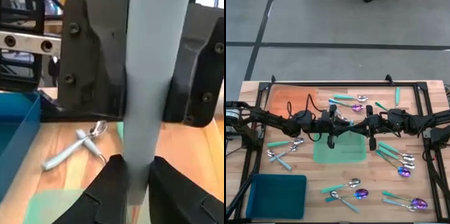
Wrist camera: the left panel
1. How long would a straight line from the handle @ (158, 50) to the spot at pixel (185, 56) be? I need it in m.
Roughly 0.027 m
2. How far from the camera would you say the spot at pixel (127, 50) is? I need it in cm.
Roughly 8.1 cm
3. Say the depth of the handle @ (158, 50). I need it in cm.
Roughly 7.6 cm
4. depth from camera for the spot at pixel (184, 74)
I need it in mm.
Roughly 87 mm
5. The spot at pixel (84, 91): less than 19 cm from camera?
Yes
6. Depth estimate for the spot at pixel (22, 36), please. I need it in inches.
Roughly 6.2 in
